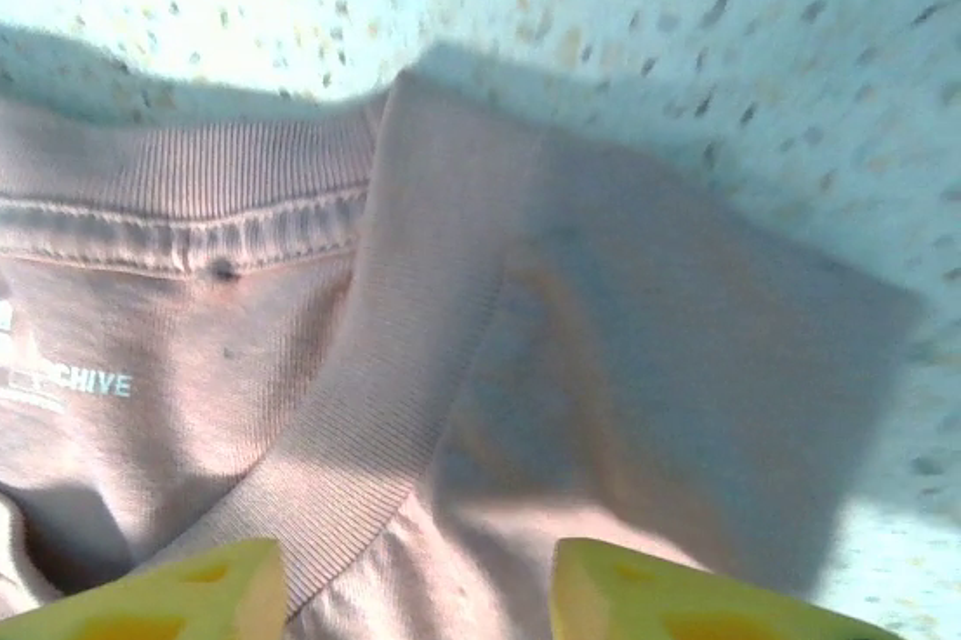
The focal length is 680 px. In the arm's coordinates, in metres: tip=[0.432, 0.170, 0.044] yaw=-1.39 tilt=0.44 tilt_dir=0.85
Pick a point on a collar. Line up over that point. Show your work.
Collar: pixel (372, 418)
Spot straight below the gripper: (447, 520)
Error right in the image ≈ -0.011 m
Error up in the image ≈ 0.016 m
Image right, in the arm's axes = (cos(yaw), sin(yaw)) = (cos(-1.39), sin(-1.39)) = (0.180, -0.984)
Image up, in the arm's axes = (-sin(yaw), cos(yaw)) = (0.984, 0.180)
Move = error right · image right + error up · image up = -0.011 · (0.180, -0.984) + 0.016 · (0.984, 0.180) = (0.014, 0.014) m
Goal = tip + move = (0.432, 0.170) + (0.014, 0.014) = (0.446, 0.184) m
Length of the move = √(0.014² + 0.014²) = 0.01980 m
Already lined up (within 0.02 m)? 0.01980 < 0.02, so yes
